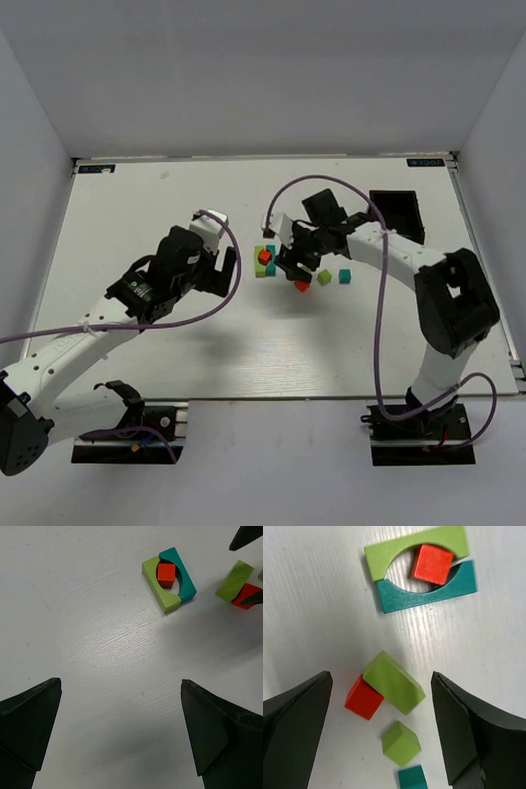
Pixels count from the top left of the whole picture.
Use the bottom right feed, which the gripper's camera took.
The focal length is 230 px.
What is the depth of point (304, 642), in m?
0.198
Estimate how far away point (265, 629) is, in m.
0.194
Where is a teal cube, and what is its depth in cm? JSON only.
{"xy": [412, 778], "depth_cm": 21.9}
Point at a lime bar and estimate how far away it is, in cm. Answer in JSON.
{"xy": [393, 682], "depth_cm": 18.6}
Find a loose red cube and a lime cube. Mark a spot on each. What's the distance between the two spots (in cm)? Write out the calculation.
Loose red cube: pixel (362, 699), depth ≈ 18.7 cm
Lime cube: pixel (400, 744), depth ≈ 19.9 cm
Gap in the image plane ≈ 5.3 cm
Depth gap = 19.9 - 18.7 = 1.2 cm
Distance = sqrt(gap in the image plane^2 + depth gap^2) = sqrt(5.3^2 + 1.2^2) = 5.4 cm
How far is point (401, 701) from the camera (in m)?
0.190
